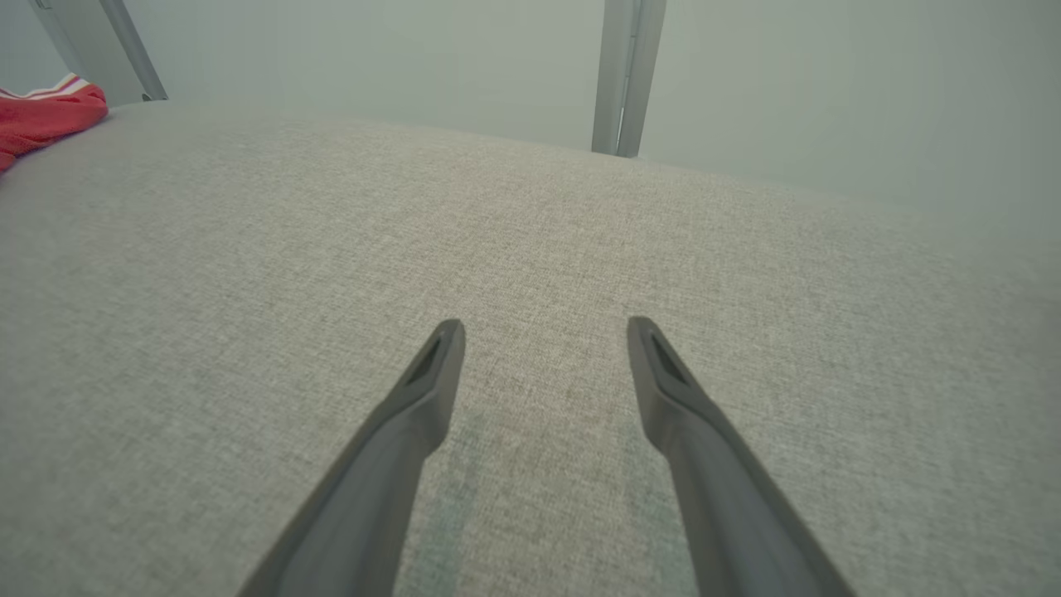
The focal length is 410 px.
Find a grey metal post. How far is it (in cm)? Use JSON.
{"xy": [621, 75], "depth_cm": 49.6}
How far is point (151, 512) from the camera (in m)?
0.10
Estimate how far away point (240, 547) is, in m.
0.10
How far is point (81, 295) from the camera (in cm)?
16.7
